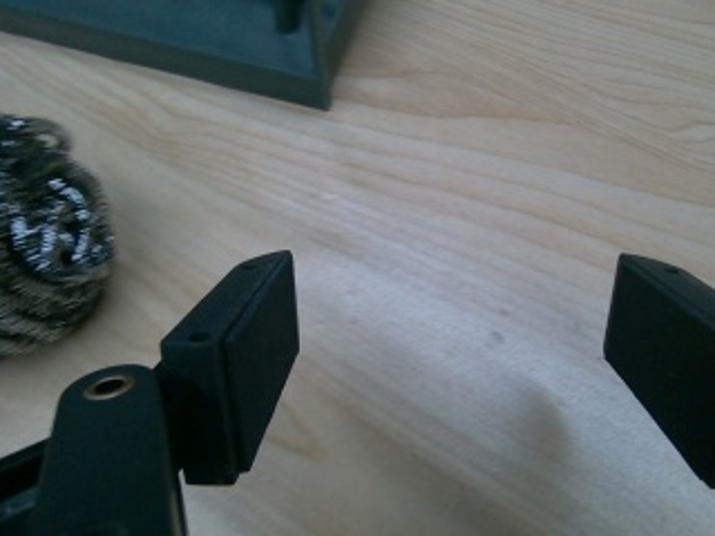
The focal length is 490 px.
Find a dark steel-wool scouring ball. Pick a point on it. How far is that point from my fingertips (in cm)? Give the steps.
Where the fingertips would meet: at (450, 296), depth ≈ 11.2 cm
Dark steel-wool scouring ball: at (27, 240), depth ≈ 10.7 cm
Ahead = object depth - fingertip depth = 10.7 - 11.2 = -0.5 cm
Right of the fingertips ≈ -9.4 cm
Down from the fingertips ≈ -1.3 cm
Distance = √(ahead² + right² + down²) = √((-0.5)² + (-9.4)² + (-1.3)²) = 9.5 cm
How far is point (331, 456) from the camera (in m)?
0.115
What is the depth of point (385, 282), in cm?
13.8
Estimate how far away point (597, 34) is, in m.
0.196
